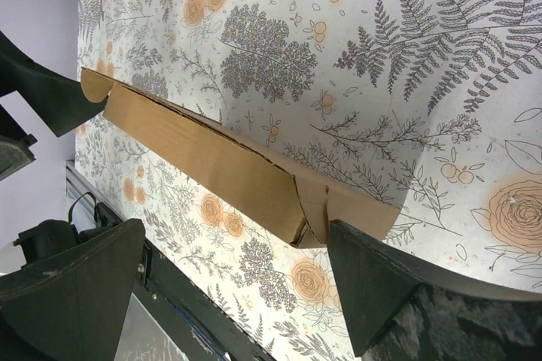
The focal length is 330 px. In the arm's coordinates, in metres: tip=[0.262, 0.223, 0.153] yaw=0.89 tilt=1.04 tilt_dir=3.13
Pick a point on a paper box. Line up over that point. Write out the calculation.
Paper box: at (283, 195)
Where the gripper would land: (250, 220)
Gap right in the picture ~ 0.019 m
Gap up in the picture ~ 0.014 m
Picture right, in the arm's axes = (cos(yaw), sin(yaw)) = (cos(0.89), sin(0.89)) = (0.629, 0.777)
Picture up, in the arm's axes = (-sin(yaw), cos(yaw)) = (-0.777, 0.629)
Move = gap right * picture right + gap up * picture up = 0.019 * (0.629, 0.777) + 0.014 * (-0.777, 0.629) = (0.001, 0.024) m
New position = tip + move = (0.262, 0.223) + (0.001, 0.024) = (0.263, 0.247) m
Length of the move = sqrt(0.001**2 + 0.024**2) = 0.024 m
Lined up before moving (within 0.02 m)? 0.024 >= 0.02, so no
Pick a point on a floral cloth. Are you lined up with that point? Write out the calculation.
Floral cloth: at (391, 90)
Where the gripper would land: (250, 220)
Gap right in the picture ~ 0.009 m
Gap up in the picture ~ 0.073 m
Picture right, in the arm's axes = (cos(yaw), sin(yaw)) = (cos(0.89), sin(0.89)) = (0.629, 0.777)
Picture up, in the arm's axes = (-sin(yaw), cos(yaw)) = (-0.777, 0.629)
Move = gap right * picture right + gap up * picture up = 0.009 * (0.629, 0.777) + 0.073 * (-0.777, 0.629) = (-0.051, 0.053) m
New position = tip + move = (0.262, 0.223) + (-0.051, 0.053) = (0.211, 0.276) m
Length of the move = sqrt((-0.051)**2 + 0.053**2) = 0.074 m
Lined up (within 0.02 m)? 0.074 >= 0.02, so no
